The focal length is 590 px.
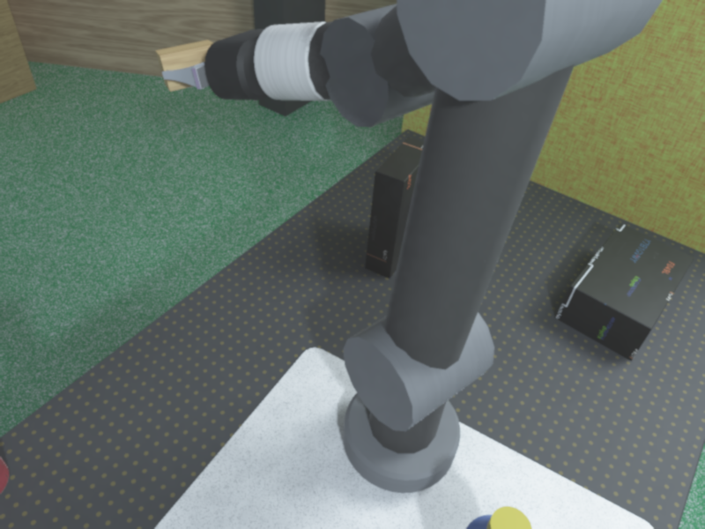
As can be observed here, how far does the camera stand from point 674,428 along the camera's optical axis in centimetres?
65.7

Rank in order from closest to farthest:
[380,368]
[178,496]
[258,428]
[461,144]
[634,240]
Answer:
[461,144] → [380,368] → [178,496] → [258,428] → [634,240]

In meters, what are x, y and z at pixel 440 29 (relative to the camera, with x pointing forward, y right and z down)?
(0.285, 0.042, -0.113)

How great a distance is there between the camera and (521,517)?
428 mm

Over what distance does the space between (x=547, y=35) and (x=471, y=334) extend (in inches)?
11.68

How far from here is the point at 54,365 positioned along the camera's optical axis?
1.680 meters

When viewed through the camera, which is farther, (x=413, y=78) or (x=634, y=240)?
(x=634, y=240)

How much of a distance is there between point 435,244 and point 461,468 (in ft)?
1.046

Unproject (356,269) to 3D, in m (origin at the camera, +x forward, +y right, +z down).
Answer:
(0.807, 0.005, 0.007)

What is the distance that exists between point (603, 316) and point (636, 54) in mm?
357

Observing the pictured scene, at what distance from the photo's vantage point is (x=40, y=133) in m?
2.509

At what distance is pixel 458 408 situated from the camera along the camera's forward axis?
658 millimetres

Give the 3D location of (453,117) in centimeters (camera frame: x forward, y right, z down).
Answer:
(32.2, 5.5, -8.0)

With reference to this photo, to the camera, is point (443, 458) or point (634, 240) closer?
point (443, 458)

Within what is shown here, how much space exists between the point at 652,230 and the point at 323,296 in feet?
1.722

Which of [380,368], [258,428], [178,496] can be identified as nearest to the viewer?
[380,368]

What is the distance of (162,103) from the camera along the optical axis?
2.746 metres

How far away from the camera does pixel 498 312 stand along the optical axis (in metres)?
0.766

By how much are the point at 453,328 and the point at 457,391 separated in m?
0.093

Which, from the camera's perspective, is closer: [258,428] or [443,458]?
[443,458]

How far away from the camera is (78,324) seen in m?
1.792

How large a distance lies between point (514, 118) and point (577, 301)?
47.6cm

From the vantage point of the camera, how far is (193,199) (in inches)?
88.72
